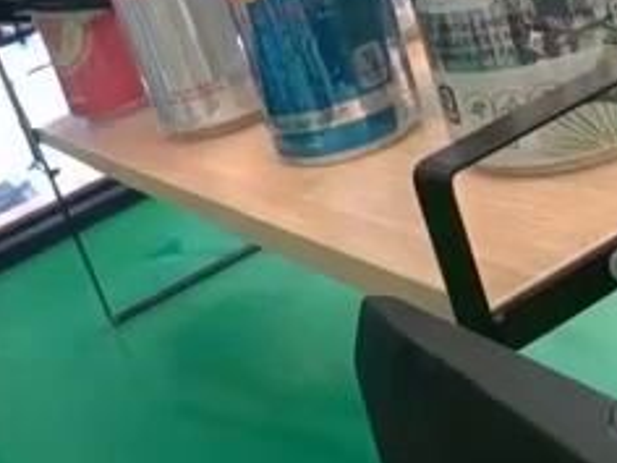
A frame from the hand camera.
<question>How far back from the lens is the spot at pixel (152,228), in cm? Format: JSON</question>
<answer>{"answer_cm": 74.9}</answer>
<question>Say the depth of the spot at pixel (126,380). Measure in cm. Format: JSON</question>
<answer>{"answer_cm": 51.6}</answer>
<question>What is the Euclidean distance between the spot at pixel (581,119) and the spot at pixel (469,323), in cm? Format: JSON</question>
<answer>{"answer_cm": 7.6}</answer>
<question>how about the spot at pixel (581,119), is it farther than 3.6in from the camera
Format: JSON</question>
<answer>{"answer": true}</answer>
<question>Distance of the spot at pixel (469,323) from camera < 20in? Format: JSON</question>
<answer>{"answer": true}</answer>
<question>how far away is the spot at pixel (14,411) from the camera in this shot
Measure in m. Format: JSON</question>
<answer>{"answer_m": 0.516}</answer>
